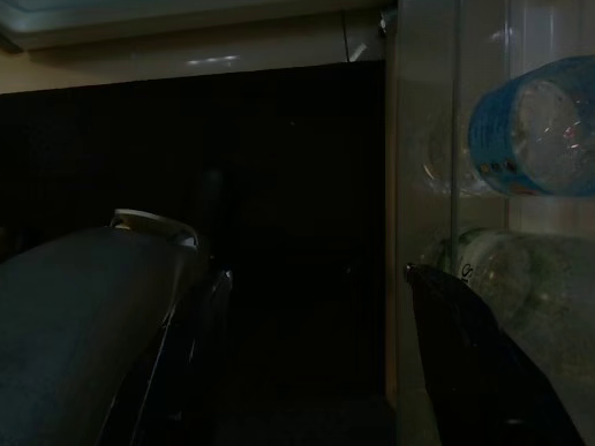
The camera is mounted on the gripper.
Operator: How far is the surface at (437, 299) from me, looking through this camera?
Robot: 9.5 cm
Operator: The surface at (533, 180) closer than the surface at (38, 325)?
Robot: Nope
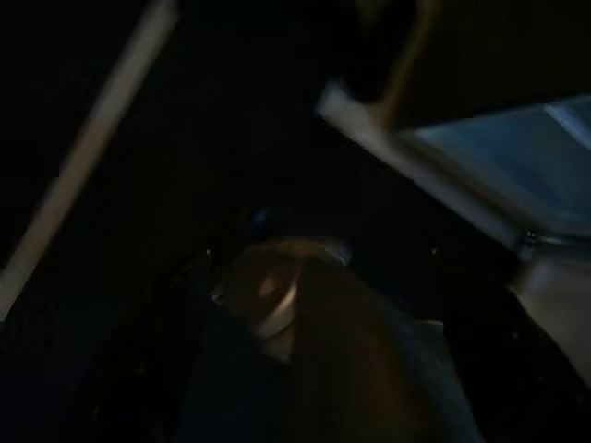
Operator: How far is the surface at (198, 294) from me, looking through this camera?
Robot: 9.6 cm
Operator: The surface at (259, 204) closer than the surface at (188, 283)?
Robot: Nope
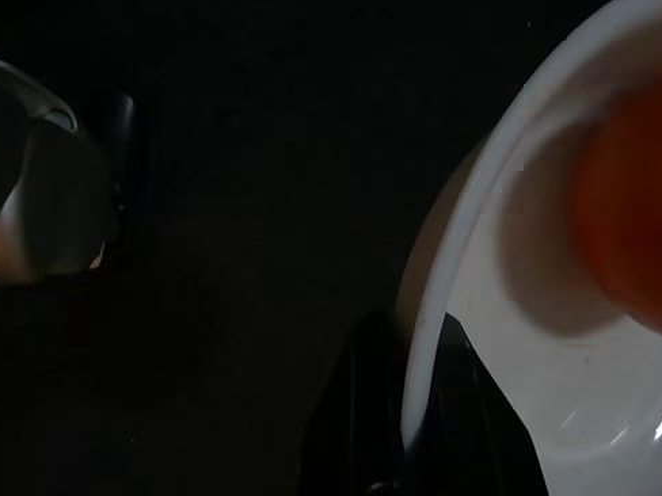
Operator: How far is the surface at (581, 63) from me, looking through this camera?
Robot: 7.4 cm
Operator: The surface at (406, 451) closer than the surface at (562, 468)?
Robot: Yep
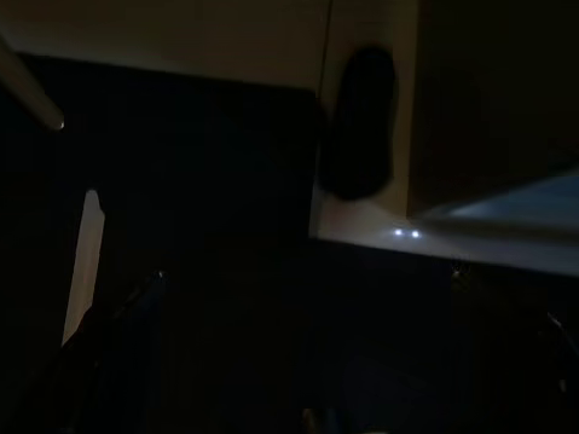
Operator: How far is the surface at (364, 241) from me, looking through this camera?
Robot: 61.8 cm
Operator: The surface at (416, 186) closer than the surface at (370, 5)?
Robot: Yep
